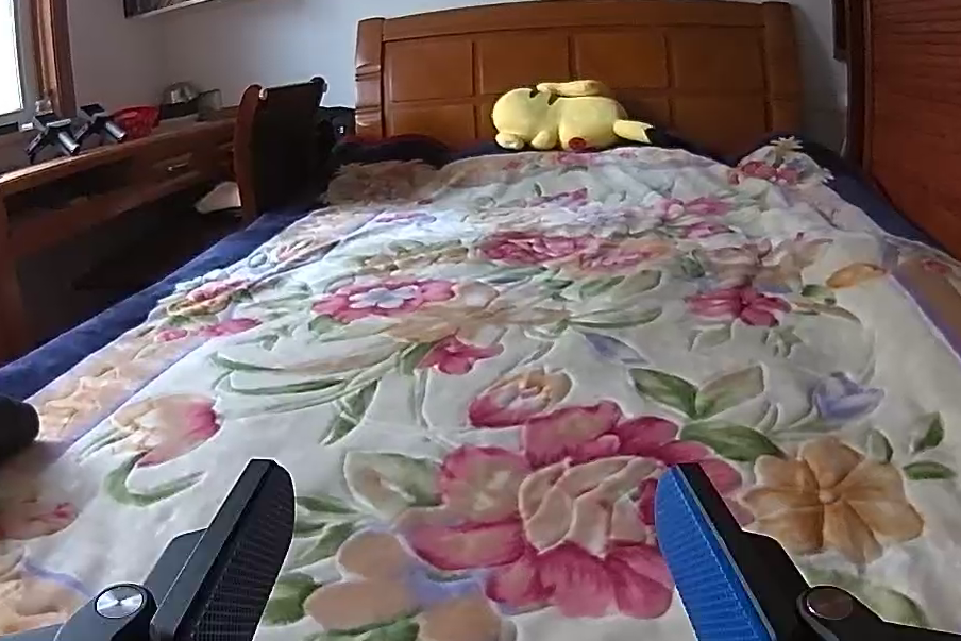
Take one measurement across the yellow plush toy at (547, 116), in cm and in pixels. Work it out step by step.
Physical size ≈ 33.7 cm
Endpoints: (494, 120), (624, 112)
Apparent size = √((624 − 494)² + (120 − 112)²) = 130 px
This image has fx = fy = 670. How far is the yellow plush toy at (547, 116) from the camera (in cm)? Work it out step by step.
Distance from the camera = focal length × physical size ÷ apparent size = 670 × 33.7 ÷ 130 = 173.7 cm
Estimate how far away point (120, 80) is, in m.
1.872
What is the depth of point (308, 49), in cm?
192.9
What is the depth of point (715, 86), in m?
1.652
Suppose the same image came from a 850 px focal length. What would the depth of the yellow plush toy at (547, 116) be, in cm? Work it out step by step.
Distance from the camera = focal length × physical size ÷ apparent size = 850 × 33.7 ÷ 130 = 220.3 cm
